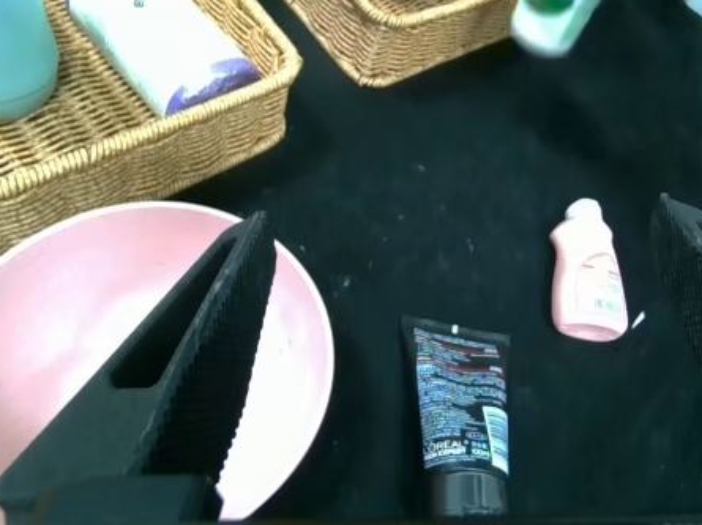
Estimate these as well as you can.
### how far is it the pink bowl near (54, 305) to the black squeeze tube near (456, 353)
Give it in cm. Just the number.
21.3

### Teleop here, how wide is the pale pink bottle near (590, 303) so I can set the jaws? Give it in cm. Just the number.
4.6

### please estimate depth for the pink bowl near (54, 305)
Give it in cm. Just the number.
23.2

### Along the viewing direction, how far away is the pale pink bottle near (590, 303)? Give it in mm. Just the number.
353

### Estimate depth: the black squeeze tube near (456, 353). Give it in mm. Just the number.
317

